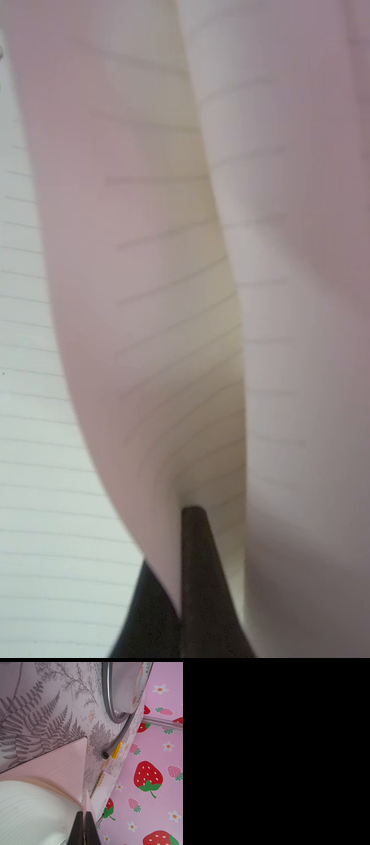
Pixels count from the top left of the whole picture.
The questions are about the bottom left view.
find the forward offset of the curled page at (15, 804) from the fingertips along the gripper's axis
1.6 cm
Align with the curled page at (15, 804): left or right?
A. left
B. right
A. left
